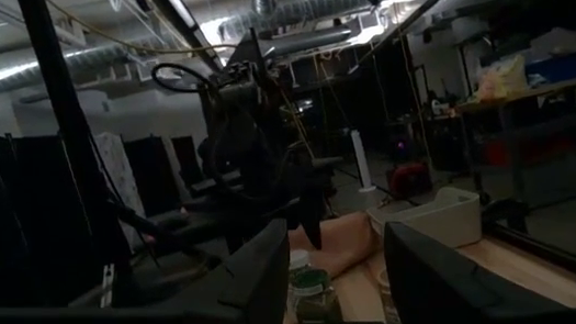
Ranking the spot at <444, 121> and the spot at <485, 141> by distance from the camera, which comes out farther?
spot at <444, 121>
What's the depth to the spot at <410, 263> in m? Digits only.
0.08
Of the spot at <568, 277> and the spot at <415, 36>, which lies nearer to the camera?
spot at <568, 277>
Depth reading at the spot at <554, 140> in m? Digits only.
2.95
